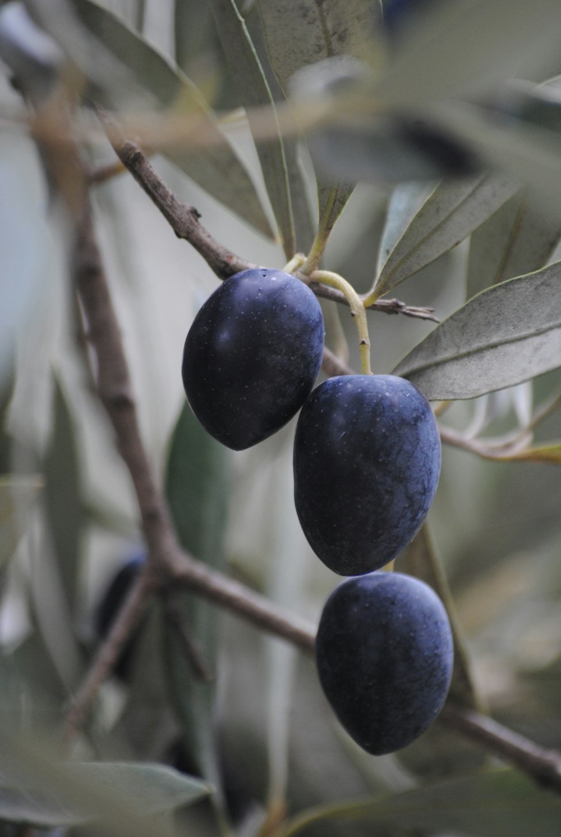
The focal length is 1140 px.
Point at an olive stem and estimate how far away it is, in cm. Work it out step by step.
Position in the image: (354, 312)
Opposite edges: (330, 271), (371, 373)
Size in pixels = sqrt((371 - 330)^2 + (373 - 271)^2) = 110 px
Physical size ≈ 1.3 cm
Distance = focal length * physical size / size in pixels = 1140 * 1.3 / 110 = 13.5 cm
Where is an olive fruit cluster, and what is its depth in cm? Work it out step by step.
Position in the image: (336, 493)
Opposite edges: (249, 272), (423, 731)
Size in pixels = sqrt((423 - 249)^2 + (731 - 272)^2) = 491 px
Physical size ≈ 5.3 cm
Distance = focal length * physical size / size in pixels = 1140 * 5.3 / 491 = 12.3 cm
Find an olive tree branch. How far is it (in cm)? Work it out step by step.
Position in the image: (203, 237)
Opposite edges: (98, 114), (436, 319)
Size in pixels = sqrt((436 - 98)^2 + (319 - 114)^2) = 395 px
Physical size ≈ 4.5 cm
Distance = focal length * physical size / size in pixels = 1140 * 4.5 / 395 = 13.0 cm
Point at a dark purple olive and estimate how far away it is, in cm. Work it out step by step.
Position in the image: (364, 469)
Opposite edges: (352, 574), (375, 375)
Size in pixels = sqrt((375 - 352)^2 + (574 - 375)^2) = 200 px
Physical size ≈ 2.2 cm
Distance = focal length * physical size / size in pixels = 1140 * 2.2 / 200 = 12.5 cm
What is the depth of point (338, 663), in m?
0.142
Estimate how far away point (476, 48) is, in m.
0.091
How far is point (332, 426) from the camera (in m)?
0.122
